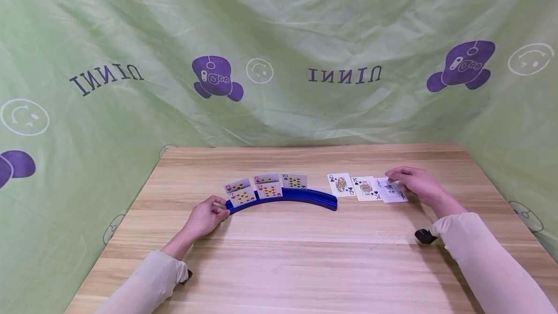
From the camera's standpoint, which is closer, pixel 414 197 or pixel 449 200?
pixel 449 200

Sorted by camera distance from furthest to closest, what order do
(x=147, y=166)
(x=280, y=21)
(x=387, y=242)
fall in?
(x=147, y=166)
(x=387, y=242)
(x=280, y=21)

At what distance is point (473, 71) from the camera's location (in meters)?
0.536

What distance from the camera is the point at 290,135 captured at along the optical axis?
705 mm

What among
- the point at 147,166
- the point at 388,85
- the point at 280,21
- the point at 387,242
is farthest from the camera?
the point at 147,166

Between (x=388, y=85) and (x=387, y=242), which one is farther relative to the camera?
(x=388, y=85)

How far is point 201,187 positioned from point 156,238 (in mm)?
182

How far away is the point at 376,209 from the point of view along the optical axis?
570 millimetres

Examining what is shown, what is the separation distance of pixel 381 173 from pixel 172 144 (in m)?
0.714

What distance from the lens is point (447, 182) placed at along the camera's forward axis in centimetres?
59.6

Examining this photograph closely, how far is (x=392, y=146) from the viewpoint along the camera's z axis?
0.716 metres

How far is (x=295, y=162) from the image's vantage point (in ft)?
2.328

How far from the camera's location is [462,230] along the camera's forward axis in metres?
0.406

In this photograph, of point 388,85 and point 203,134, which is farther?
point 203,134

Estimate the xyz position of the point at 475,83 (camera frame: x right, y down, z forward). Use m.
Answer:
(0.501, -0.209, 0.556)

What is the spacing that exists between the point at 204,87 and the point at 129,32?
7.99 inches

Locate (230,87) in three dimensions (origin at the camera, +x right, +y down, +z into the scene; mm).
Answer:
(-131, -208, 582)

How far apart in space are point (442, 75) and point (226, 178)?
66.7cm

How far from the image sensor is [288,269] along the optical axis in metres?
0.481

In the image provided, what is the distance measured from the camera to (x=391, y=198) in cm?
58.2

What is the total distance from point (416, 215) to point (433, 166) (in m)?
0.191

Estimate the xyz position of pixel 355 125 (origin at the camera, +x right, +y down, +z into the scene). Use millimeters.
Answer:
(236, -108, 677)

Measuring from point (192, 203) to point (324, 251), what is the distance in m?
0.386
